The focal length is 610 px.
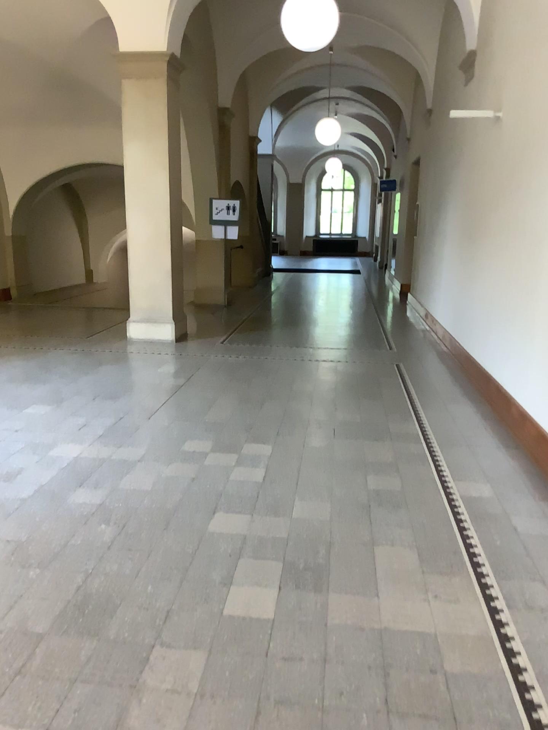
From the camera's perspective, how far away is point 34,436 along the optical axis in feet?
13.7

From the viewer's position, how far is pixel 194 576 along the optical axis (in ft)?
8.43

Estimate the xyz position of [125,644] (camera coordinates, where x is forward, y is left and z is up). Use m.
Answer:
(2.14, 0.52, -1.02)

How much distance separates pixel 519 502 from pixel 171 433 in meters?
2.29

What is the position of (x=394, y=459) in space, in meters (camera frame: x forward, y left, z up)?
(3.94, -0.79, -0.66)

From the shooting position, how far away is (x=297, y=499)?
10.9 feet

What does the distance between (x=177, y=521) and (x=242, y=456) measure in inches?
37.3

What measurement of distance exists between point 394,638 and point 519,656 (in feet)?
1.42

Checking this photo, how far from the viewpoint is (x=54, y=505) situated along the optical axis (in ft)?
10.4

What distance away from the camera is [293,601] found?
7.93ft

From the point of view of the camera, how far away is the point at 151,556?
107 inches

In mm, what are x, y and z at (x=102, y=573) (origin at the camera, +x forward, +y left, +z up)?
(2570, 721, -917)

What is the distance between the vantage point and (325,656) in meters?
2.12

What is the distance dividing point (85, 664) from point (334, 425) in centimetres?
280

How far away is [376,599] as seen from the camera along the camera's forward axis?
8.05 ft

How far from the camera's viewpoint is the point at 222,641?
2174mm

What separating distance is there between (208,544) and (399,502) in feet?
3.66

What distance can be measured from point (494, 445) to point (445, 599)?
2.00m
